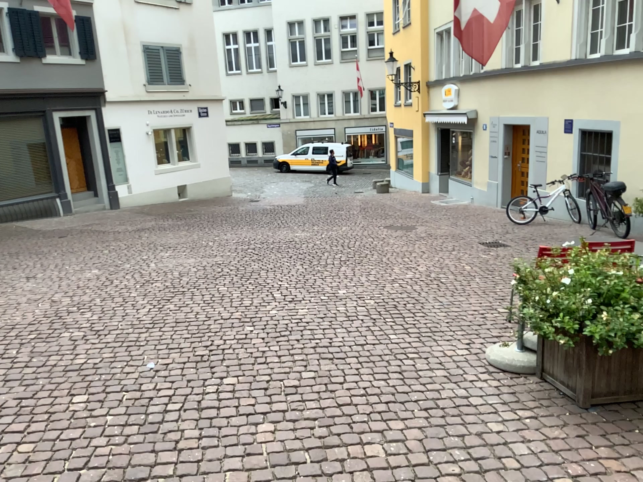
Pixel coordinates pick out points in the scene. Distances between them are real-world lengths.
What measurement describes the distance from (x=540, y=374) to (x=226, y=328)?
107 inches

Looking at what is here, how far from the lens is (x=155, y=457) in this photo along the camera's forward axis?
2.74 metres

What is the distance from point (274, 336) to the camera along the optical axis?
185 inches

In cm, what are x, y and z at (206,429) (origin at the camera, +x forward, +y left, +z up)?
(303, 63, -107)

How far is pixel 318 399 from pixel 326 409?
15 centimetres

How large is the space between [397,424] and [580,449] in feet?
3.13

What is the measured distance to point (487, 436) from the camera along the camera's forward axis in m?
2.88

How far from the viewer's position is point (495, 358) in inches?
151

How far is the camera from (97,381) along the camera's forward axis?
3725 millimetres

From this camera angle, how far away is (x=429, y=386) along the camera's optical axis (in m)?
3.56

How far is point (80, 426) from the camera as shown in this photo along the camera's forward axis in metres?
3.08

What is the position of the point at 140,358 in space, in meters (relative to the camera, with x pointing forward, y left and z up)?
(4.17, 1.38, -0.92)

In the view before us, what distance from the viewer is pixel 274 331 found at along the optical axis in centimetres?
485

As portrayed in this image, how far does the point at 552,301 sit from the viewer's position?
316 centimetres

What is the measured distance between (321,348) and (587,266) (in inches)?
83.6

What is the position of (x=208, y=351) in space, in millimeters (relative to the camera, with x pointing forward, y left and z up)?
(4332, 876, -899)
